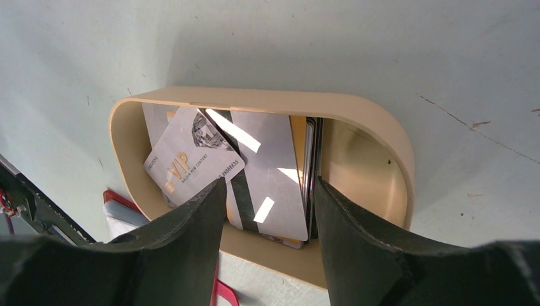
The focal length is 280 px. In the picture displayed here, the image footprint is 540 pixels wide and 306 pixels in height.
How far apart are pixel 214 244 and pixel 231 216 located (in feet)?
0.23

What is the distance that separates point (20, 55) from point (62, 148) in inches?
4.14

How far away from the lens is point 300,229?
0.16m

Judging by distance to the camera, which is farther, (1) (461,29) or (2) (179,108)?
(2) (179,108)

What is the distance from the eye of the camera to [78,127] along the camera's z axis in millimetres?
288

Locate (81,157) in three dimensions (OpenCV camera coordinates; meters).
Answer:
(-0.218, 0.005, 0.311)

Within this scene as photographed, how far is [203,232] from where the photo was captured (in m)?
0.10

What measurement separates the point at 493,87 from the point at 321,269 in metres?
0.12

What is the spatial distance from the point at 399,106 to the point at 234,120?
0.09m

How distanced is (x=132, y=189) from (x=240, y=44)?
0.437 feet

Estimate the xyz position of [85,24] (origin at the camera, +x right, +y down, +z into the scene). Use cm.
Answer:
(-14.9, -10.3, 21.7)

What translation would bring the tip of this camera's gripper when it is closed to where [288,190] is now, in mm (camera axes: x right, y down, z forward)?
(11, 5, 7)

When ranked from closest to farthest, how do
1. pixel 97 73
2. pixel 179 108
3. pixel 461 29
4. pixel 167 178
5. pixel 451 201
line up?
pixel 461 29, pixel 451 201, pixel 179 108, pixel 167 178, pixel 97 73

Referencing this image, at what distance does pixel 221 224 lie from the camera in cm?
13.3

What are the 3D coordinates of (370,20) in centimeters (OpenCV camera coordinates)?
(4.5, -6.1, 12.7)

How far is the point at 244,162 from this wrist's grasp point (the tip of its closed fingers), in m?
0.02

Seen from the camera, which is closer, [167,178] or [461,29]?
[461,29]

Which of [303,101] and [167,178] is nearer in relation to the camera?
[303,101]

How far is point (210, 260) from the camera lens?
111mm

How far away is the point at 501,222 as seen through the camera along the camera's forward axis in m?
0.14

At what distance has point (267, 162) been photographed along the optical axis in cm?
15.4

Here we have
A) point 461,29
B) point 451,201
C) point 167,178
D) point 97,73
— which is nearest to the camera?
point 461,29

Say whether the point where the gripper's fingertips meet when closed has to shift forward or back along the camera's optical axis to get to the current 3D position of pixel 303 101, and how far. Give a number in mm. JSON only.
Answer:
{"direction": "back", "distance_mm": 20}

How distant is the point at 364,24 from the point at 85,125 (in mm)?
282

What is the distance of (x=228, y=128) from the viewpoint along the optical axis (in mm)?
157

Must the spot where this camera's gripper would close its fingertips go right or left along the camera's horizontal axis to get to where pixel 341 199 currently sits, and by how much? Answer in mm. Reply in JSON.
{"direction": "right", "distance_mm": 29}

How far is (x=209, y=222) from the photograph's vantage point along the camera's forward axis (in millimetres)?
108
